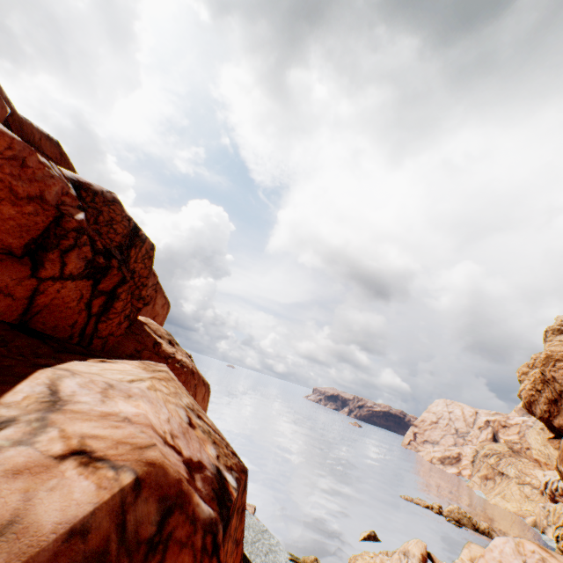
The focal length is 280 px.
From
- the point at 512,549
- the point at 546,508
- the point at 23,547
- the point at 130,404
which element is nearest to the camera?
the point at 23,547

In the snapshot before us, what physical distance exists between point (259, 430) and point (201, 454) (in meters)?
80.6

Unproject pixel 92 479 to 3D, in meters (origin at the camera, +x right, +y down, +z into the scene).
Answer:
(-2.76, 2.90, 4.12)

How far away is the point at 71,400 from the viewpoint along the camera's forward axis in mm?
5633

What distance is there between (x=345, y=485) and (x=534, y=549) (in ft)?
138

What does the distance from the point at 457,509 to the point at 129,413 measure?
74.3m

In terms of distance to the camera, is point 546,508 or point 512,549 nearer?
point 512,549

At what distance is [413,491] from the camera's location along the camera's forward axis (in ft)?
215

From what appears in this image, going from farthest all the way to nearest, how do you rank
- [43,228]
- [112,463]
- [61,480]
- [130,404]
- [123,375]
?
1. [43,228]
2. [123,375]
3. [130,404]
4. [112,463]
5. [61,480]

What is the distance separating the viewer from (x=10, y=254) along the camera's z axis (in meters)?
9.62

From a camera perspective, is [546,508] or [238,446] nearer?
[238,446]

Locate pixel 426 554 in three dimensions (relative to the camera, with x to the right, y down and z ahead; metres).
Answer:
(13.34, 25.18, 25.95)

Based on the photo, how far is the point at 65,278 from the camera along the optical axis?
1132 cm

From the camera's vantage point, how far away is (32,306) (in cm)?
1024

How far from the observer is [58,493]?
3.79 meters

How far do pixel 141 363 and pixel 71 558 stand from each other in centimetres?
694

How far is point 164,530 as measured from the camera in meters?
4.28

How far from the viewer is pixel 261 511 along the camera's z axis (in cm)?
3594

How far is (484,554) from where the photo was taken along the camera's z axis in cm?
2111

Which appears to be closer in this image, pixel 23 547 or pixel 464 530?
pixel 23 547

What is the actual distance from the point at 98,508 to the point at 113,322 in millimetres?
12870

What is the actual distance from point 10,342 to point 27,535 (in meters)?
6.50

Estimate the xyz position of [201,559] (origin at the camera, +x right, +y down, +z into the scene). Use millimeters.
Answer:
(-1275, 4444, 4508)
